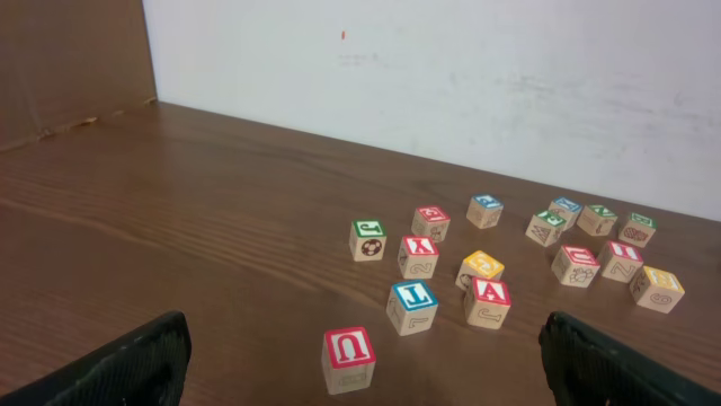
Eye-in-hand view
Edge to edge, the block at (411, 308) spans four centimetres.
